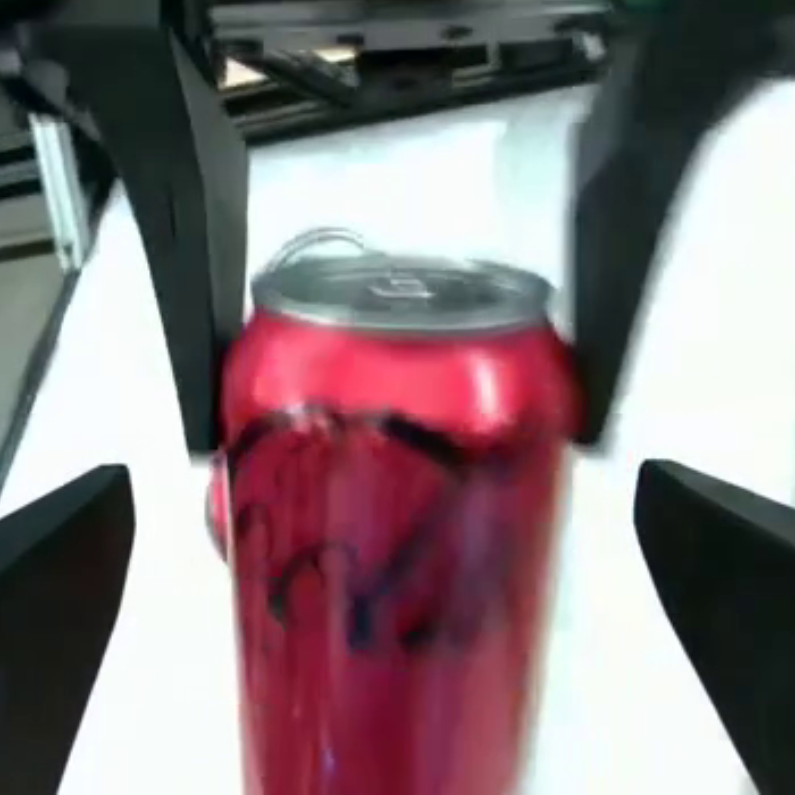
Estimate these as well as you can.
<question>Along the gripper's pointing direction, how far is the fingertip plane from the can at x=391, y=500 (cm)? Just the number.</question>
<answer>0.7</answer>
